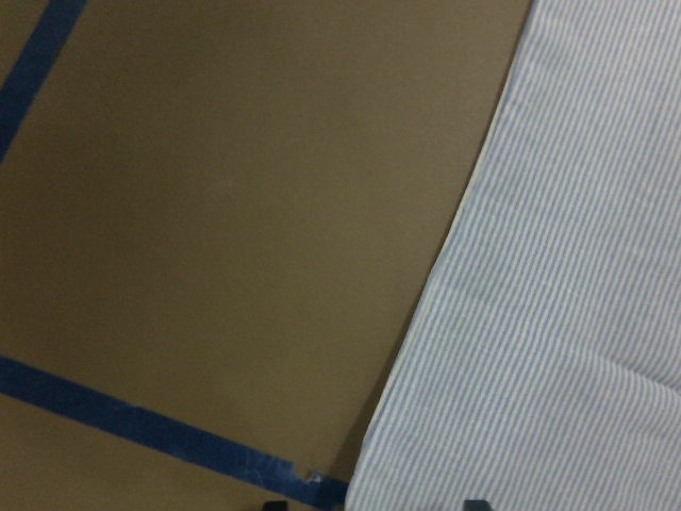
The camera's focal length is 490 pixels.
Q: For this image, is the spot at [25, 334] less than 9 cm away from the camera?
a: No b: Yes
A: a
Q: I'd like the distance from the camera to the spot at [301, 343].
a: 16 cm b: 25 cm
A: a
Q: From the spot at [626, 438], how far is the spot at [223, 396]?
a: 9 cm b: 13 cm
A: b
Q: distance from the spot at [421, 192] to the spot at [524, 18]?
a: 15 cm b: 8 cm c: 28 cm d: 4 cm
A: b
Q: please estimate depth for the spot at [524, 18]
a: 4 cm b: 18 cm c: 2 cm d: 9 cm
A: b
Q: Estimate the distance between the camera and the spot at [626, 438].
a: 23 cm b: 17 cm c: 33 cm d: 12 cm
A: b
